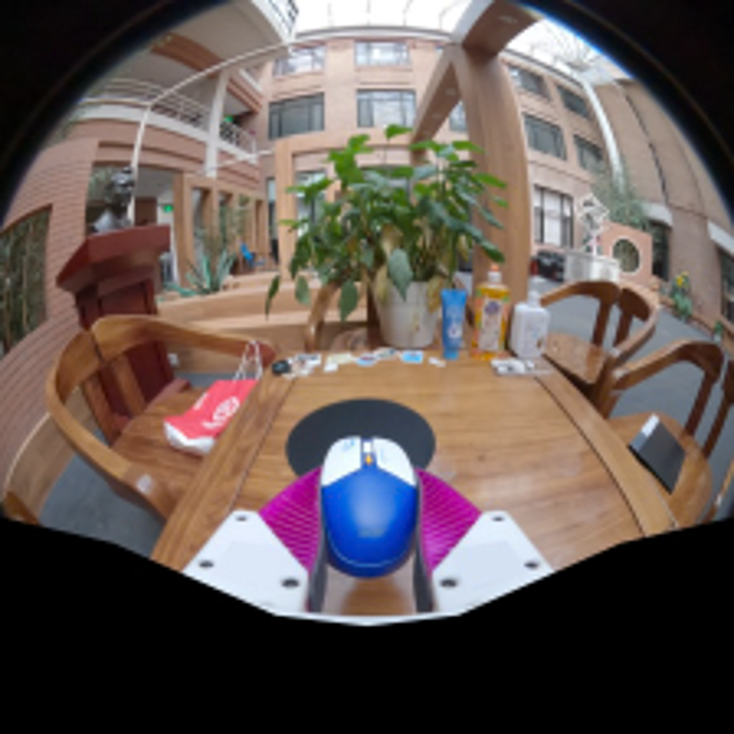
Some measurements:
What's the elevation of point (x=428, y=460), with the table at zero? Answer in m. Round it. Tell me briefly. Measured up from the table, point (x=428, y=460) is at 0.00 m.
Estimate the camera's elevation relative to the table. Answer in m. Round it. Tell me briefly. The lens's height over the table is 0.28 m.
